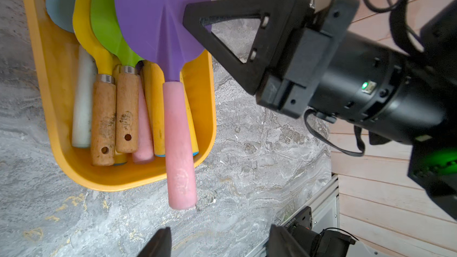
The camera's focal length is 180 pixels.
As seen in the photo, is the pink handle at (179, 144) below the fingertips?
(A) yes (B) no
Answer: (B)
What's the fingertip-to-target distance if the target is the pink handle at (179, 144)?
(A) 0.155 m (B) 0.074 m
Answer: (B)
